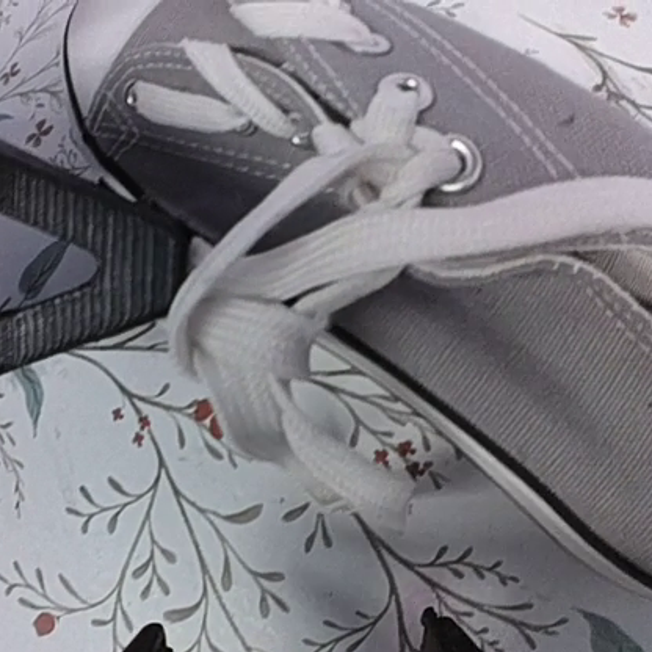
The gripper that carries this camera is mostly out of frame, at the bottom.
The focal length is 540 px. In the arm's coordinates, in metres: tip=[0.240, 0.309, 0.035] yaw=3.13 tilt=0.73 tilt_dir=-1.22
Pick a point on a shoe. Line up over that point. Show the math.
Shoe: pixel (505, 246)
Going straight down, the gripper lands at: (333, 616)
Error right in the image ≈ 0.040 m
Error up in the image ≈ 0.059 m
Image right, in the arm's axes = (cos(yaw), sin(yaw)) = (cos(3.13), sin(3.13)) = (-1.000, 0.012)
Image up, in the arm's axes = (-sin(yaw), cos(yaw)) = (-0.012, -1.000)
Move = error right × image right + error up × image up = 0.040 × (-1.000, 0.012) + 0.059 × (-0.012, -1.000) = (-0.041, -0.059) m
New position = tip + move = (0.240, 0.309) + (-0.041, -0.059) = (0.199, 0.250) m
Distance to move = √((-0.041)² + (-0.059)²) = 0.072 m
Lined up before the move (within 0.02 m)? 0.072 ≥ 0.02, so no
